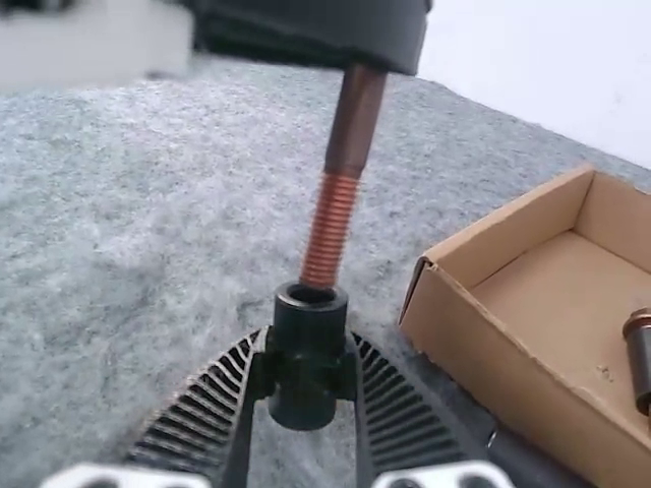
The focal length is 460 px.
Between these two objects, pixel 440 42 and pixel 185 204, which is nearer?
pixel 185 204

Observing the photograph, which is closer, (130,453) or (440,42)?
(130,453)

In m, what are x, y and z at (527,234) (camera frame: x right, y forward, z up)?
(0.098, 0.235, 0.005)

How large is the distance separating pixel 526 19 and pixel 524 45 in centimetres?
2.0

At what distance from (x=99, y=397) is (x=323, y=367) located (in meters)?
0.091

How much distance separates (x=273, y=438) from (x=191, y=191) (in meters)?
0.156

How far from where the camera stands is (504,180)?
1.069 feet

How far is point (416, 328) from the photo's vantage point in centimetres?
18.0

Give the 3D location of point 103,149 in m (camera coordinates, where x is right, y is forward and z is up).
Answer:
(-0.143, 0.282, 0.058)

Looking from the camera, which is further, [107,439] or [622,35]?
[622,35]

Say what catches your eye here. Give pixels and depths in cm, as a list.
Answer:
- black sleeve [306, 347]: 10.8 cm

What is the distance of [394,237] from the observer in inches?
9.90

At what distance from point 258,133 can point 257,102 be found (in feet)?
0.198

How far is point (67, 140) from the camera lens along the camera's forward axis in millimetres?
286

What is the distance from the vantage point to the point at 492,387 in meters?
0.158

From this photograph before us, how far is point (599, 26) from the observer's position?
363 millimetres

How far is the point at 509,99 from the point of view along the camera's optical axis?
43.4 cm

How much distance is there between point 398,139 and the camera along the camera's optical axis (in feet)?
1.175
